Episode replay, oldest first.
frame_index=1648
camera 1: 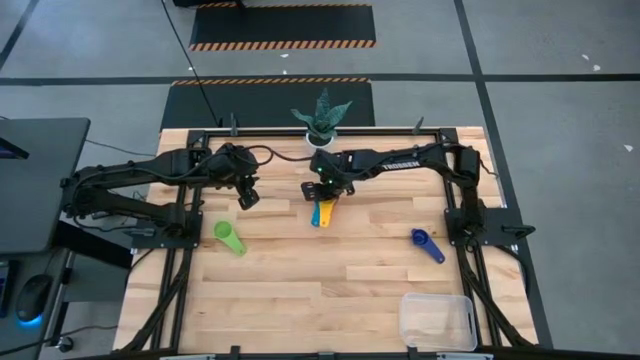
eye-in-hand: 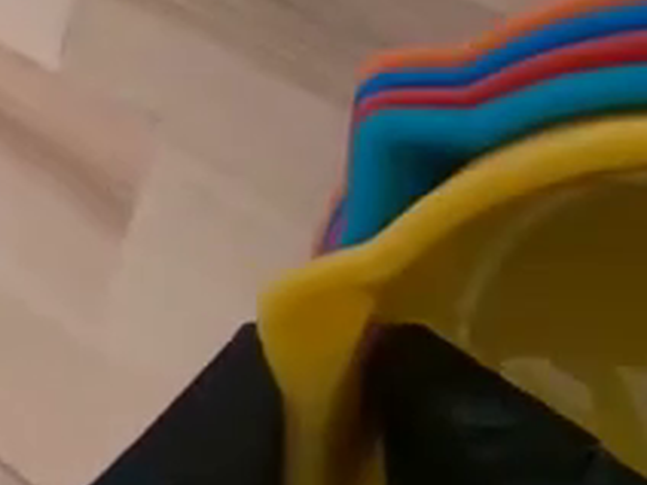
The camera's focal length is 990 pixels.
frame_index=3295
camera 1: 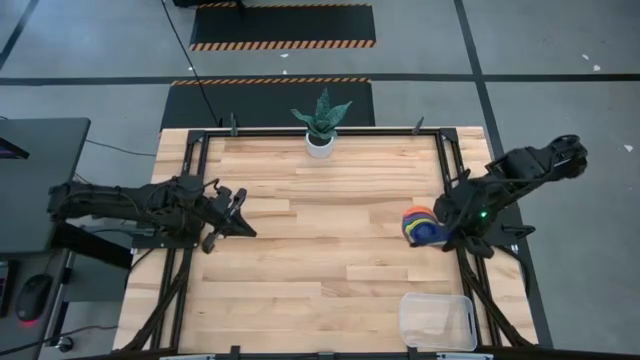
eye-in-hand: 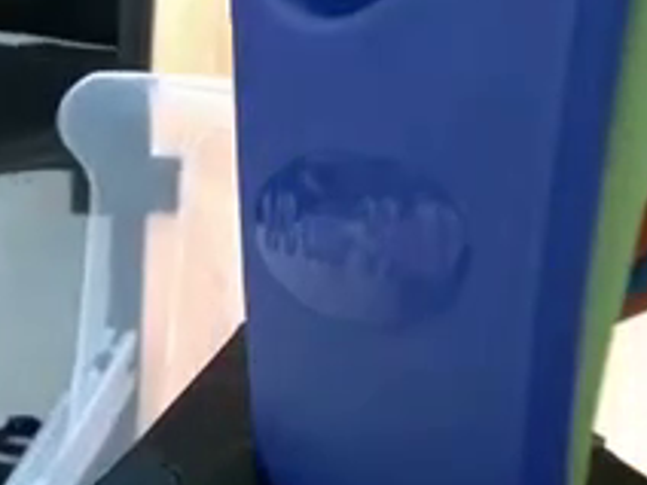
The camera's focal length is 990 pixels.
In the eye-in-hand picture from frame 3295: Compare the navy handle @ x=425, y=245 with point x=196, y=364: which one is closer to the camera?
The navy handle @ x=425, y=245
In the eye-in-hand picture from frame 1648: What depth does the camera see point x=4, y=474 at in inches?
~8.9 inches
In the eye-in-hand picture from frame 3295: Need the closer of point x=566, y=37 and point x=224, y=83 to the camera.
Point x=566, y=37
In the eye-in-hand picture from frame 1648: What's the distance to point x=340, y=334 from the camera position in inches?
~3.5 inches
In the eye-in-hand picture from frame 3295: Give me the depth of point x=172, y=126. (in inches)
~17.4 inches
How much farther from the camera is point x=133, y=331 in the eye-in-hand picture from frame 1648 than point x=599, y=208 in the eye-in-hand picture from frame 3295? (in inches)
5.7 inches
